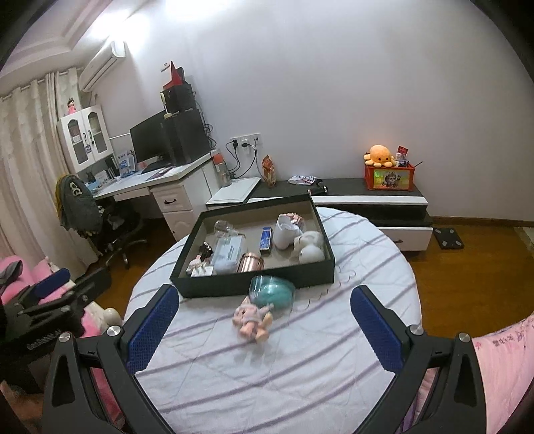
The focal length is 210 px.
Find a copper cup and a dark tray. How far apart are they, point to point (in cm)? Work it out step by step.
Copper cup: pixel (252, 260), depth ≈ 33.8 cm
Dark tray: pixel (234, 284), depth ≈ 31.5 cm
Gap in the image plane ≈ 4.5 cm
Depth gap = 33.8 - 31.5 = 2.3 cm
Distance = sqrt(gap in the image plane^2 + depth gap^2) = sqrt(4.5^2 + 2.3^2) = 5.1 cm
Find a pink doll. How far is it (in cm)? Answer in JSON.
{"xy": [254, 320], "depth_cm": 24.5}
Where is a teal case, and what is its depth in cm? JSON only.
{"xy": [274, 290], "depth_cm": 28.1}
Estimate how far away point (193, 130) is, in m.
1.270
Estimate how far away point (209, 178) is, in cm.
141.6
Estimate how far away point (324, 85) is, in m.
1.043
